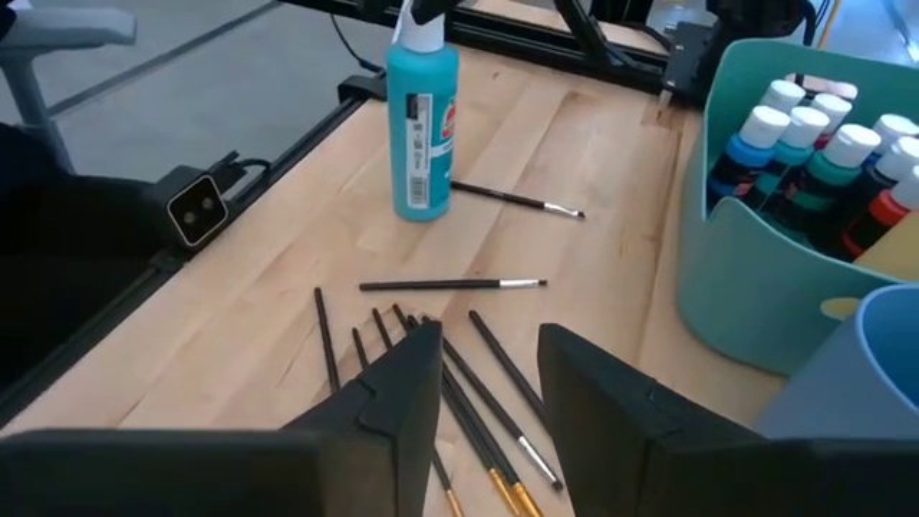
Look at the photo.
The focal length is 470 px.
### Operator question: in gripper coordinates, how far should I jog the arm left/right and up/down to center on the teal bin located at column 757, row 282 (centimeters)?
Right by 16.1 centimetres, down by 4.7 centimetres

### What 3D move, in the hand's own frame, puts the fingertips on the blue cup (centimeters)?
Right by 15.8 centimetres, down by 6.8 centimetres, forward by 7.0 centimetres

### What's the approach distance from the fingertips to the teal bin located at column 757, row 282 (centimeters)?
14.7 centimetres

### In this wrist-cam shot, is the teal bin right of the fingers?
Yes

